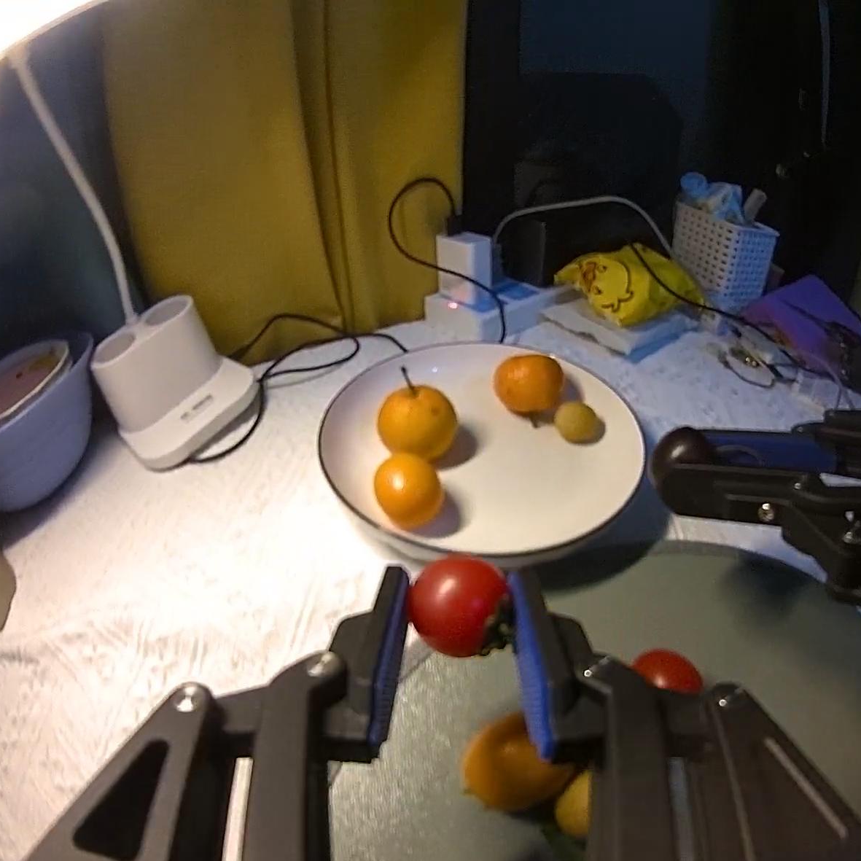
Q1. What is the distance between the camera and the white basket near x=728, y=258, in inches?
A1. 14.2 in

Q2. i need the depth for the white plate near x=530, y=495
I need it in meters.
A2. 0.229 m

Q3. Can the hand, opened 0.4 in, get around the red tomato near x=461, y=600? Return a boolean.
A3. False

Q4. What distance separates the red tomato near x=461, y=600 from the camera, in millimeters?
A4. 102 mm

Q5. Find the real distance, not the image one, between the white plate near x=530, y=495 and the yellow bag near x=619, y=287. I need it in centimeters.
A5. 21.9 cm

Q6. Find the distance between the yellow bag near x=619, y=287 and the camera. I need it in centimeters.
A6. 33.4 cm

